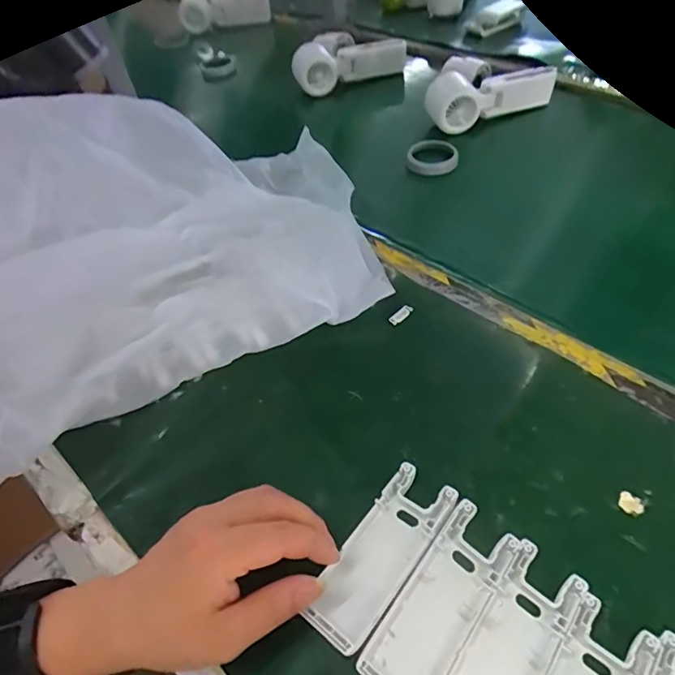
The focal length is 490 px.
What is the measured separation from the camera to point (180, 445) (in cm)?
33.9

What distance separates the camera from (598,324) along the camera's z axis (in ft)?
3.68

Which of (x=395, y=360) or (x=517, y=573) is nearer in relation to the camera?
(x=517, y=573)

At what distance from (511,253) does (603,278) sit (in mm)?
214

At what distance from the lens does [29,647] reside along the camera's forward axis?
238 millimetres

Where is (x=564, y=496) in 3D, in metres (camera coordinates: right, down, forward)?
(0.140, 0.098, 0.304)

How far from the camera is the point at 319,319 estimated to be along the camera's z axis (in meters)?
0.39

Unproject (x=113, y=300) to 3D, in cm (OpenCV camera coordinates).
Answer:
(-18.0, -3.0, 39.6)

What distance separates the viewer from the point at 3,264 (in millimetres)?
355

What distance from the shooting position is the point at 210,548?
0.24 meters

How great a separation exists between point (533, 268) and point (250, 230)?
0.82m

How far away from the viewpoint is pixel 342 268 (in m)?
0.40

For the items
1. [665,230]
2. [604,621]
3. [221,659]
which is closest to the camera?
[221,659]

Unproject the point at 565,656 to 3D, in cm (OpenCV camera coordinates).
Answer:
(11.7, 16.4, 25.3)

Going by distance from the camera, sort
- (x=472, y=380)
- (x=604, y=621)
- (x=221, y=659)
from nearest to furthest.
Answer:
(x=221, y=659)
(x=604, y=621)
(x=472, y=380)

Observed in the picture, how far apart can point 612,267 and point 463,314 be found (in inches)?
32.40

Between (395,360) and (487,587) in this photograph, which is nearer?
(487,587)

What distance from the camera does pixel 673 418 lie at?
0.34 metres

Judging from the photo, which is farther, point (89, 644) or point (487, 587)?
point (487, 587)

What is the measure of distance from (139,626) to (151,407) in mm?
171

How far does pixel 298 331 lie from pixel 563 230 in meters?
0.83

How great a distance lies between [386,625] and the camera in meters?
0.26
